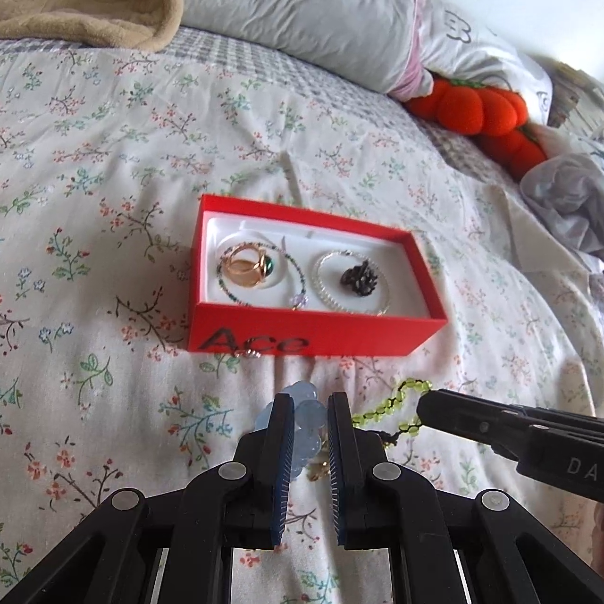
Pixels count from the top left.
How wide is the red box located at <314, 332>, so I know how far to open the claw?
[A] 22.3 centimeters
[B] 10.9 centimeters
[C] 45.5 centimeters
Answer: [B]
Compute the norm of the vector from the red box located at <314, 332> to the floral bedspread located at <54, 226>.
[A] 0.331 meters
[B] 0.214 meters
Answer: [B]
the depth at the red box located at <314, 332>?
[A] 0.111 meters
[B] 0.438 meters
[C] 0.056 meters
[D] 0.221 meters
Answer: [D]
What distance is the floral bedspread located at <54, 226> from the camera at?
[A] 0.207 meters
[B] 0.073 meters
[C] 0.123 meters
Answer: [A]
